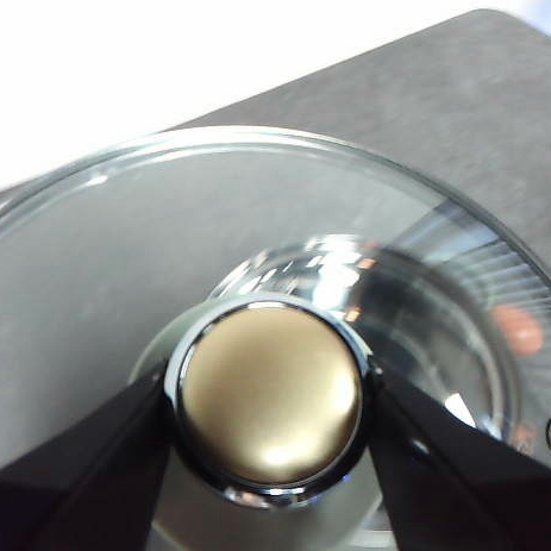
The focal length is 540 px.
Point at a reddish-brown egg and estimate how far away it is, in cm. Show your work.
Position in the image: (523, 331)
Opposite edges: (508, 305), (534, 352)
Apparent size = sqrt((534 - 508)^2 + (352 - 305)^2) = 54 px
Physical size ≈ 1.8 cm
Distance = focal length * physical size / apparent size = 540 * 1.8 / 54 = 18.0 cm
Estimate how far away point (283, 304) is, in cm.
11.8
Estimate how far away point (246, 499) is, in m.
0.099
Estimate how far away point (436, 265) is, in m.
0.199
